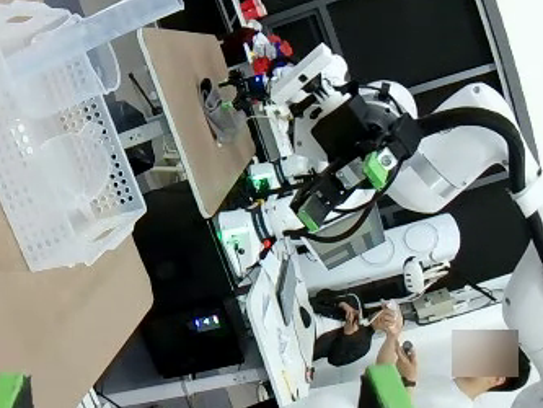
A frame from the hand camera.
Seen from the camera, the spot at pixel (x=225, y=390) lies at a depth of 3.57 metres.
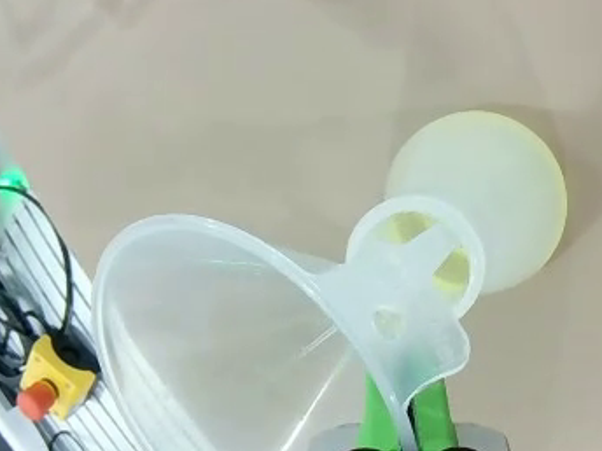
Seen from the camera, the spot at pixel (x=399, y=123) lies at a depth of 0.37 metres.
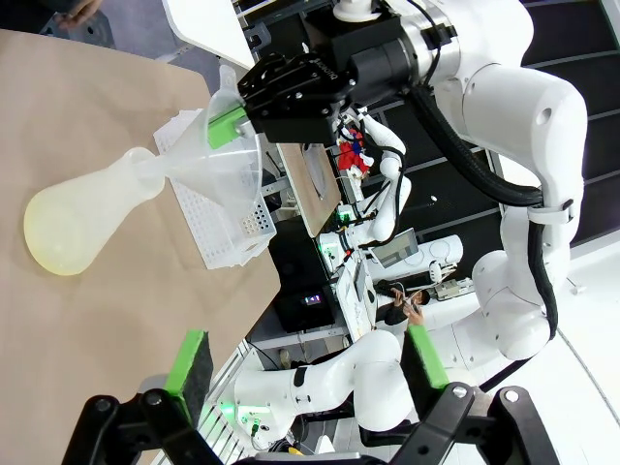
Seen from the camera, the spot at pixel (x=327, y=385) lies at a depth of 0.72 metres.
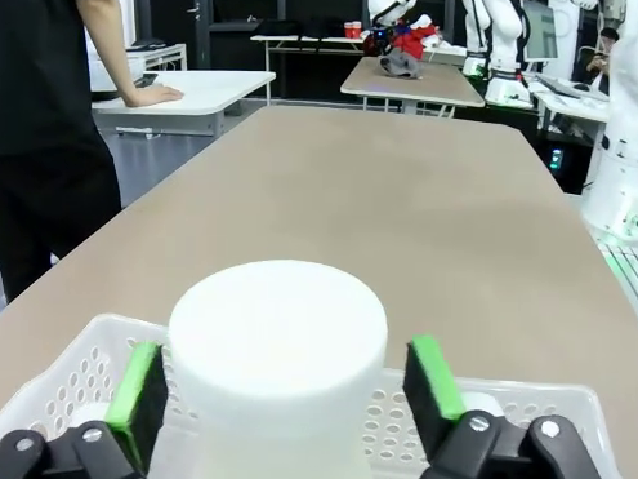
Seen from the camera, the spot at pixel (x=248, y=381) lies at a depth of 0.10 metres.
